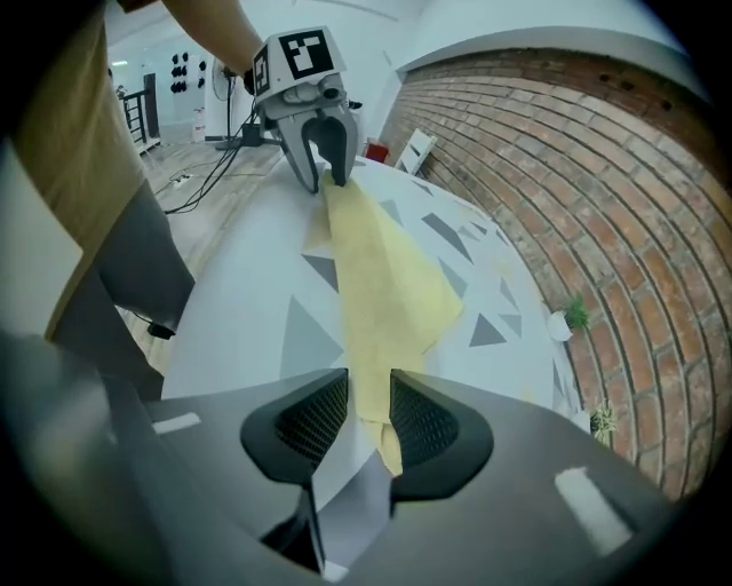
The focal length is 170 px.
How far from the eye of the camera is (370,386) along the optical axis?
117 mm

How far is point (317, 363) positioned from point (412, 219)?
24.5 cm

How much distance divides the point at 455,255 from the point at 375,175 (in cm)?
23.1

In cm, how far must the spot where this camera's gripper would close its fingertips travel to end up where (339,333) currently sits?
2.6

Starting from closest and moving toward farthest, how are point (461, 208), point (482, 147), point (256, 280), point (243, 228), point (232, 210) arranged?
point (256, 280), point (243, 228), point (461, 208), point (482, 147), point (232, 210)

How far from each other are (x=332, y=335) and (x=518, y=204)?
612 millimetres

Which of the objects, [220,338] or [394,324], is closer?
[220,338]

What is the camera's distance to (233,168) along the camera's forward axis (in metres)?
1.32

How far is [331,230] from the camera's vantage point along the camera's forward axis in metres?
0.18

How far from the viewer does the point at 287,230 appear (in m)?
0.16

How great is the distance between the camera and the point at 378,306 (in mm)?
143

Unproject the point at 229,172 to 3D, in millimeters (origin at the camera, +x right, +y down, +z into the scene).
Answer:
(-1413, -1142, 1273)

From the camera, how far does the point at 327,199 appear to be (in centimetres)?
20.4

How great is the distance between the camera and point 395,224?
23.0 cm

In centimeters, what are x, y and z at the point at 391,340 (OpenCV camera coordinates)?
(1.9, 4.4, 13.0)

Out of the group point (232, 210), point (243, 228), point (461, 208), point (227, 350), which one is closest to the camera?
point (227, 350)

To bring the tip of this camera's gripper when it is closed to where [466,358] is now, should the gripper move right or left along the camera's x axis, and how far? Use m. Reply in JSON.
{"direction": "right", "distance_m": 0.102}

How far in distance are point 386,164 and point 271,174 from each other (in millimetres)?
1730

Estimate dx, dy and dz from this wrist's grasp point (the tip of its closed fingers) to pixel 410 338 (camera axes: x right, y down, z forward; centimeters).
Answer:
(4.2, -0.8, 3.1)

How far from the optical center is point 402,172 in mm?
407

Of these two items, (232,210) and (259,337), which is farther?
(232,210)

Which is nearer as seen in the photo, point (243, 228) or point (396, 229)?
point (243, 228)

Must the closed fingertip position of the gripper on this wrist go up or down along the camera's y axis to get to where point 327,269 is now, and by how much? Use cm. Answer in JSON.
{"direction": "up", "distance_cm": 6.6}

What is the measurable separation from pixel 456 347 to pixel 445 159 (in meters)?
0.95

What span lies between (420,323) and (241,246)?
0.18m

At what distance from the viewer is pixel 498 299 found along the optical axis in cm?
22.8

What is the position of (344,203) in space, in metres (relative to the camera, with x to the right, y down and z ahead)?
(-0.029, -0.102, 0.204)
